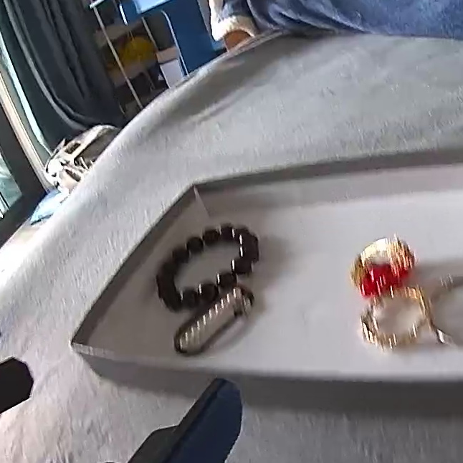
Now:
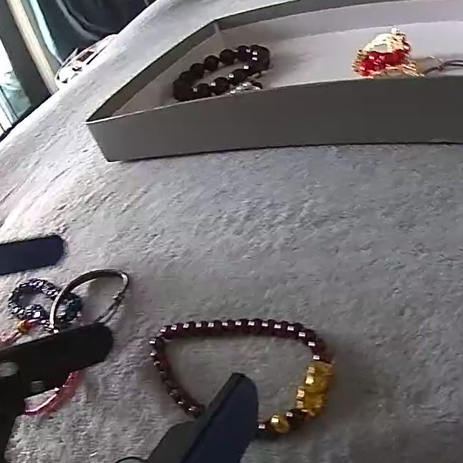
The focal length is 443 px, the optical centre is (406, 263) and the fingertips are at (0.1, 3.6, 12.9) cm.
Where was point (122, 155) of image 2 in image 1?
[115, 381]
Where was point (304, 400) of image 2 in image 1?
out of view
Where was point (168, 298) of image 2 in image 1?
out of view
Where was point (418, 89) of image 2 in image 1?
[435, 388]
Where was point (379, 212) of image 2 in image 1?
out of view
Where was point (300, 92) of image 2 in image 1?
[303, 382]
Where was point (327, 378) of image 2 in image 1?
out of view
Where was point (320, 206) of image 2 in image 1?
out of view
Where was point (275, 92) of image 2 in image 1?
[275, 379]
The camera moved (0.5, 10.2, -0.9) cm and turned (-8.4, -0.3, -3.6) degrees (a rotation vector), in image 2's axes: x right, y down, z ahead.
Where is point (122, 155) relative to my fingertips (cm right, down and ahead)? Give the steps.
Match in image 1: (115, 381)
Lens distortion: too large to triangulate
Estimated depth ≈ 25.1 cm
Right of the camera ≈ -19.5 cm
Down from the camera ≈ -7.4 cm
Offset = (right, down, depth) − fingertips = (-19.5, -7.4, 25.1) − (0.1, 3.6, 12.9) = (-19.6, -11.0, 12.2) cm
Between the fingers? no
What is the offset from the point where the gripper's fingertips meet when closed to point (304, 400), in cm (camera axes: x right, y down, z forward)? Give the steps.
Match in image 1: out of view, so can't triangulate
Estimated depth ≈ 12.8 cm
Right of the camera ≈ -3.1 cm
Down from the camera ≈ 4.2 cm
Offset = (right, down, depth) − fingertips = (-3.1, 4.2, 12.8) − (0.1, 3.6, 12.9) = (-3.2, 0.6, -0.1) cm
Between the fingers? maybe
